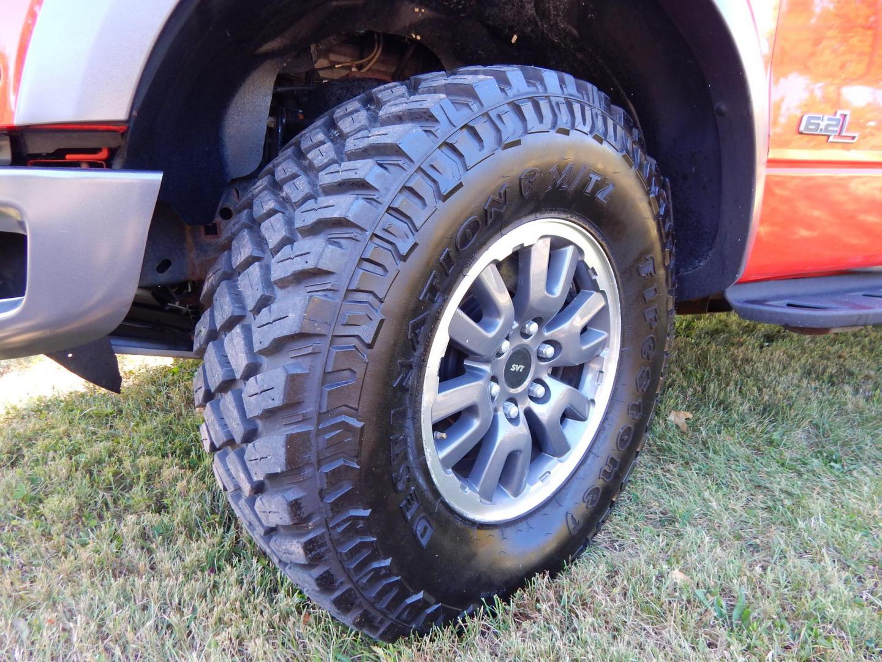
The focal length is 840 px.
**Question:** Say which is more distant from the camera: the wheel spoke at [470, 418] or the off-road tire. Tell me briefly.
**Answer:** That's the wheel spoke.

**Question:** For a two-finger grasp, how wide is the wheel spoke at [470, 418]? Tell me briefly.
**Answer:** Probably around 10 cm.

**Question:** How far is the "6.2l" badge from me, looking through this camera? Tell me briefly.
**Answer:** About 162 cm from the camera.

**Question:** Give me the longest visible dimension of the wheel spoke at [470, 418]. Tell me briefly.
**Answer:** 17 cm.

